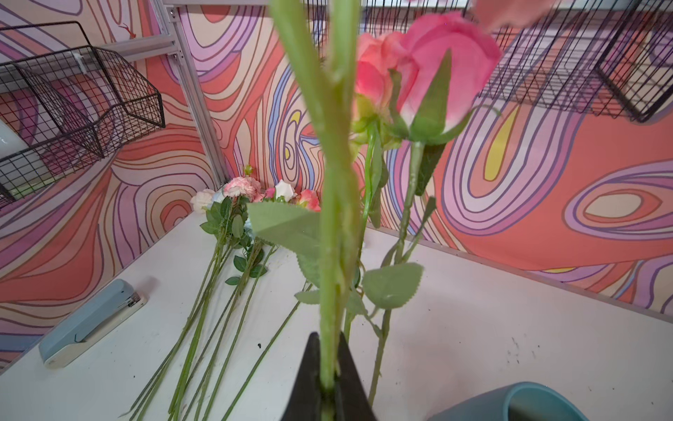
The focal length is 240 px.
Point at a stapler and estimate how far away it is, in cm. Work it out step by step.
Location: (115, 301)
Edge pixels: (77, 309), (100, 338)
Apparent size = √((100 − 77)² + (338 − 309)²) = 37 px
Physical size ≈ 6.5 cm
Distance = focal length × physical size ÷ apparent size = 240 × 6.5 ÷ 37 = 42.2 cm
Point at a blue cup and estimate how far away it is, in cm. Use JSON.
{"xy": [527, 401], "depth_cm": 20.8}
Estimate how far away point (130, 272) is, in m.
0.544
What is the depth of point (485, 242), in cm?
56.4
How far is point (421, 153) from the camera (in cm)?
15.1
